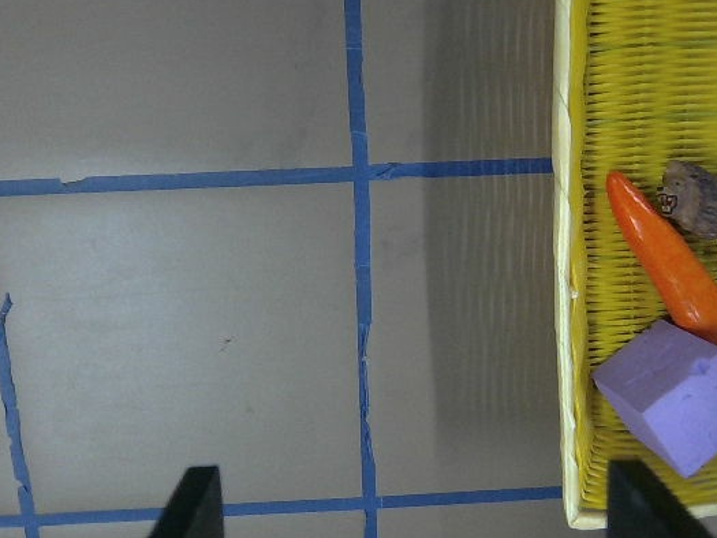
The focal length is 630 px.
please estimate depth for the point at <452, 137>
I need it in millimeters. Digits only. 397
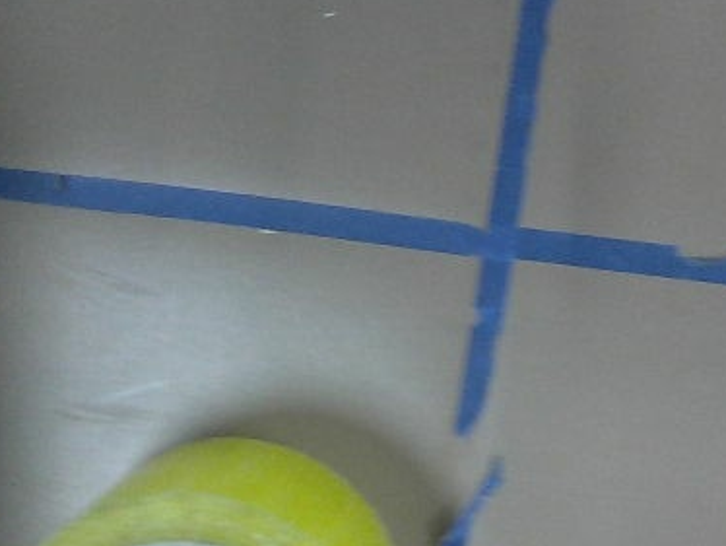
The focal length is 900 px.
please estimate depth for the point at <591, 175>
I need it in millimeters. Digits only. 267
